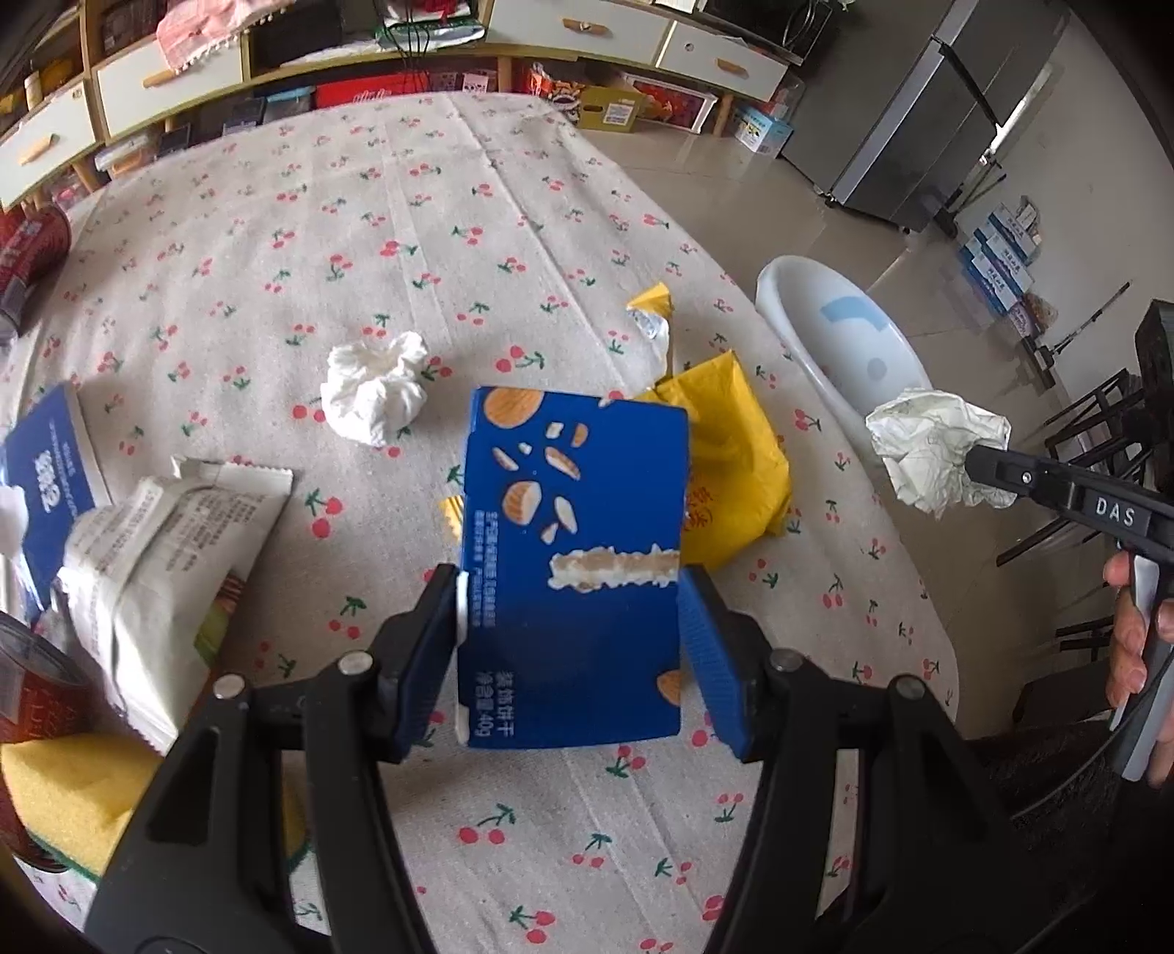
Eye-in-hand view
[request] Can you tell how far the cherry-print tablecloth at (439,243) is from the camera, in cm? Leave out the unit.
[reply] 19.2
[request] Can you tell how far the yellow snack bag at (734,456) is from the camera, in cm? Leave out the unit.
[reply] 15.1
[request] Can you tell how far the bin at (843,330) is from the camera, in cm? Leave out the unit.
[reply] 34.7
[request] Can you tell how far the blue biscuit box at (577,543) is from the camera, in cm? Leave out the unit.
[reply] 10.7
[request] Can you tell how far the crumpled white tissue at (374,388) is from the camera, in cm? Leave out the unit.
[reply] 13.3
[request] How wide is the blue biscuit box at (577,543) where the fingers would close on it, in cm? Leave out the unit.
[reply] 5.4
